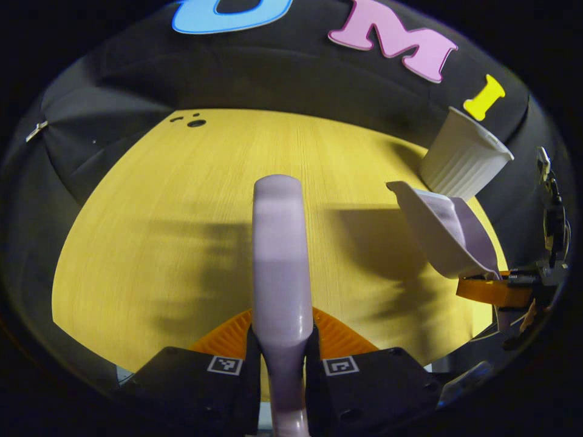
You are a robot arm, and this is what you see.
Less than 0.25 m from the camera: is that where the broom located at (281, 255) is? Answer in JSON. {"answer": true}
What's the z-distance of pixel (409, 104) from the camera? Measure in m. Answer in JSON. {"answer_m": 0.428}
what's the real distance pixel (414, 127) to the broom located at (281, 255)
Measure in m. Answer in JSON. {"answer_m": 0.693}
For pixel (255, 126) and pixel (337, 116), which is farther from the camera? Answer in JSON. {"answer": "pixel (337, 116)"}
How far is pixel (415, 173) from me, looking through this camera? Measure in m. Answer in JSON. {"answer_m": 0.446}
Which is closer to the camera if you compare pixel (414, 127) and pixel (410, 98)? Answer in JSON. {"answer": "pixel (410, 98)"}
